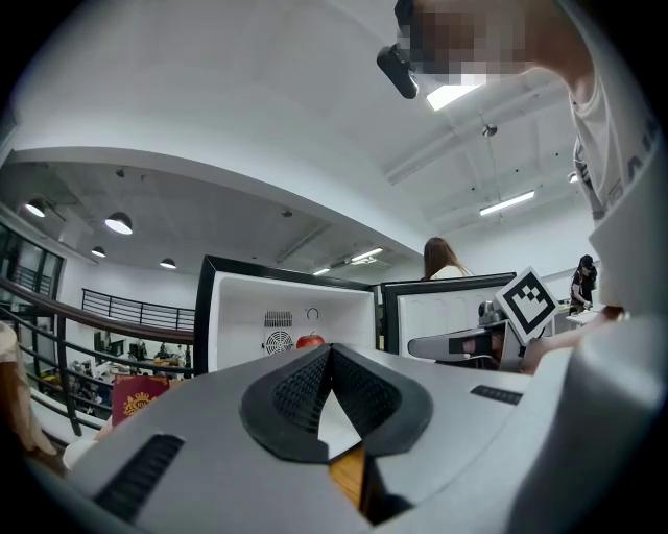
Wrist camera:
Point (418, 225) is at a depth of 3.073 m.
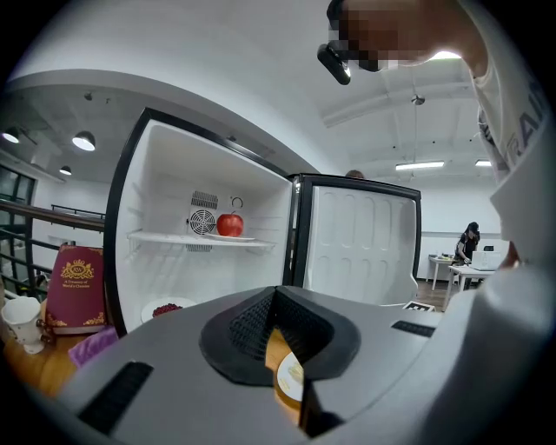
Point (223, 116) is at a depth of 1.018 m.
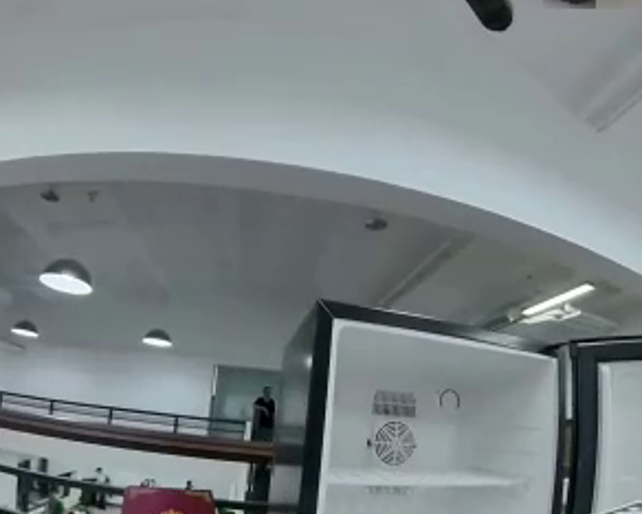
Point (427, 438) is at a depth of 0.548 m.
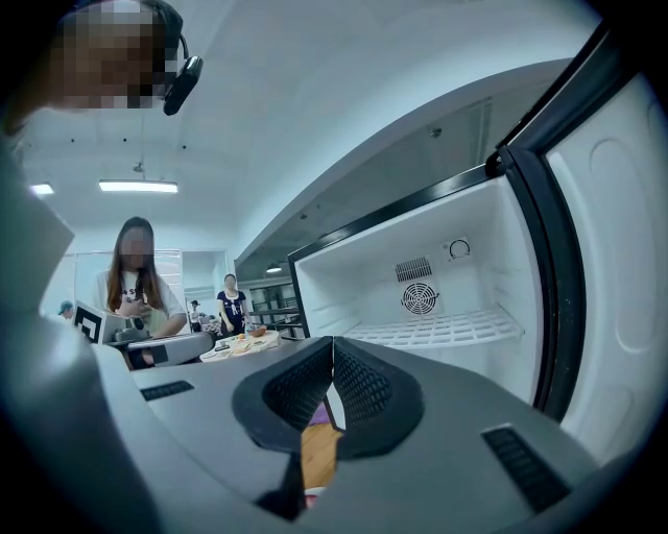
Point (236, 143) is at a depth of 1.972 m.
